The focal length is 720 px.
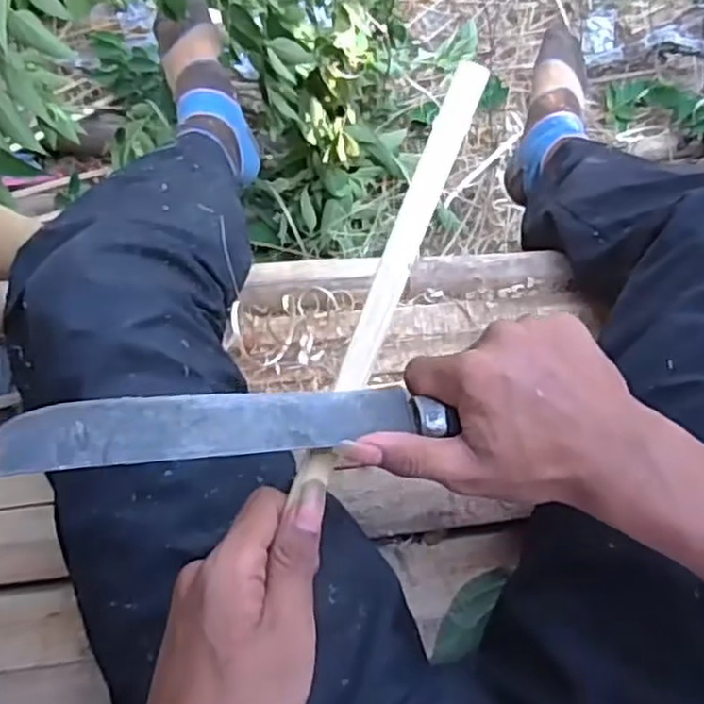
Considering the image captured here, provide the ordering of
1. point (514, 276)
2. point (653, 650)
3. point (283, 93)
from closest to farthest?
1. point (653, 650)
2. point (514, 276)
3. point (283, 93)

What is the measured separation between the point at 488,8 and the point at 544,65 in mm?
520

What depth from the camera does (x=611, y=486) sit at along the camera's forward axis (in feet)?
1.064

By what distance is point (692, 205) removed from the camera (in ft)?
1.471

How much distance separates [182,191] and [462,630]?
39.7 centimetres

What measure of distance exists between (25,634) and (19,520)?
81mm

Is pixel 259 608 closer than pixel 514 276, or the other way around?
pixel 259 608

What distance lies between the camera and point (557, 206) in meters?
0.595

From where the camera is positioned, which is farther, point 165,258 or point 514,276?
point 514,276

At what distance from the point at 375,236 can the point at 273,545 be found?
86.4cm

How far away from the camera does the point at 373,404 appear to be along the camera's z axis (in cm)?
34.5

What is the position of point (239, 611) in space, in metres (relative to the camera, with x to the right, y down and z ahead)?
(-0.044, 0.103, 0.305)

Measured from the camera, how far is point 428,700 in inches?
17.39

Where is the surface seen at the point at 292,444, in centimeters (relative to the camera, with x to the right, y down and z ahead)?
(-2.5, 3.9, 32.2)

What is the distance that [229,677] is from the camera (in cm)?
29.5

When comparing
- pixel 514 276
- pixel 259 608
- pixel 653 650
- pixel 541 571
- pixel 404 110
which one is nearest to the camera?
pixel 259 608

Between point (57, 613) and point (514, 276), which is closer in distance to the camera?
point (57, 613)

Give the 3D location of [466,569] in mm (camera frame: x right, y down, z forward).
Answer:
(82, 151, 523)

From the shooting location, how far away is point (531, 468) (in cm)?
33.0

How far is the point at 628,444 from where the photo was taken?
327 millimetres

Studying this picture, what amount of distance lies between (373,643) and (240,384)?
6.97 inches

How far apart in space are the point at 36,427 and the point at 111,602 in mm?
169

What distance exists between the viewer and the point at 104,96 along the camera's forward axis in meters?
1.290
